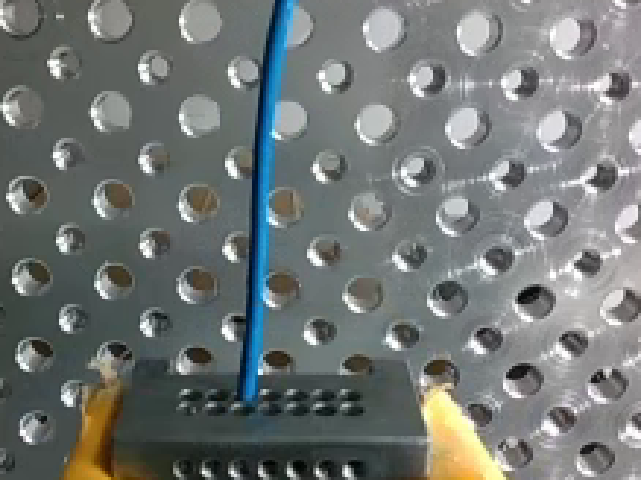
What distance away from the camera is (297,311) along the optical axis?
21.2cm

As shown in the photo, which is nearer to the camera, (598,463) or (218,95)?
(218,95)

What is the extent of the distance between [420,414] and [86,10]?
0.396 ft

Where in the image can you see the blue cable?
(264, 188)

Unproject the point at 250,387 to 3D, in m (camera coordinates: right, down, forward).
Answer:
(-0.010, 0.022, 0.129)

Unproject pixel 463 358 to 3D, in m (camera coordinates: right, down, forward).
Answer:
(0.035, 0.029, 0.217)

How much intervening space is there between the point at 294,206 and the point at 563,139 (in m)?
0.06

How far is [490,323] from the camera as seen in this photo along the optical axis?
214 mm

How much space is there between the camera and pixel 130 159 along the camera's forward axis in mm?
202

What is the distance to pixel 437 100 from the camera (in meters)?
0.20

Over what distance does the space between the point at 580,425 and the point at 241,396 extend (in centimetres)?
12.3

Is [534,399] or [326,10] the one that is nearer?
[326,10]

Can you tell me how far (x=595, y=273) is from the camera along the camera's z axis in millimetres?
213

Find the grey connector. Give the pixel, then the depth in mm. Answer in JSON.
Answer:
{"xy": [270, 431], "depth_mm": 120}

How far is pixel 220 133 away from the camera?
0.20 metres

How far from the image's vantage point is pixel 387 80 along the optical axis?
0.20 m

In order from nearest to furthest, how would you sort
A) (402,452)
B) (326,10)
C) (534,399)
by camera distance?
(402,452) → (326,10) → (534,399)

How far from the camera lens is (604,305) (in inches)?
8.60

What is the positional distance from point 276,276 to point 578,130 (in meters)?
0.08
